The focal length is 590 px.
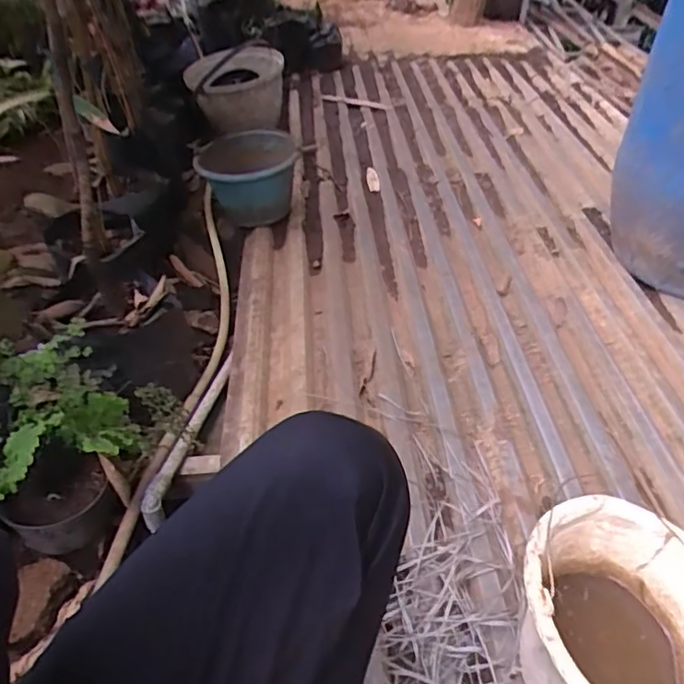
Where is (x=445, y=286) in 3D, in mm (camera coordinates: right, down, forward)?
(223, -120, 1275)

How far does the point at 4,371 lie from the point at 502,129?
157.3cm

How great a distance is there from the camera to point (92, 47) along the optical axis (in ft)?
4.670

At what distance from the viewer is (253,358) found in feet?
3.552

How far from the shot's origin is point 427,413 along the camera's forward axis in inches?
39.57

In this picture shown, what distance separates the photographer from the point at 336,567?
15.32 inches

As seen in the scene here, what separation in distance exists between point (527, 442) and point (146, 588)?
2.335 ft

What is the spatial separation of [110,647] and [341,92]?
1.760 metres

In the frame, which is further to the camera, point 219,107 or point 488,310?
point 219,107

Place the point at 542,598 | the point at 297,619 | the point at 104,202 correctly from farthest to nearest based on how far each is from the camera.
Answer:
the point at 104,202, the point at 542,598, the point at 297,619

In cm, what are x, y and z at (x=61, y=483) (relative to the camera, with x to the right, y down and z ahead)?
(-36.7, 18.5, 77.4)

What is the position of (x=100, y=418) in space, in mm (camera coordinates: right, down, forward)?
(-337, 107, 825)

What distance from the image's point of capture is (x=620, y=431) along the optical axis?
0.979 metres

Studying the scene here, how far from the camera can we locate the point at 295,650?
39.1cm

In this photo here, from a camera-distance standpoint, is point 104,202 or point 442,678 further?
point 104,202

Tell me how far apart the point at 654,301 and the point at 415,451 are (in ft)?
2.202

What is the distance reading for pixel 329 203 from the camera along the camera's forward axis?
1454mm

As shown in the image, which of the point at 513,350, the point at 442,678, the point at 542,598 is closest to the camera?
the point at 542,598

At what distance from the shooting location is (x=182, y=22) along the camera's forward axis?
7.749 feet

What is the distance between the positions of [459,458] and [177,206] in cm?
83.7

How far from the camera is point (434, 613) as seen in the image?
730 millimetres

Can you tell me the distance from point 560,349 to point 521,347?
0.237 feet

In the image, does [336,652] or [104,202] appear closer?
[336,652]
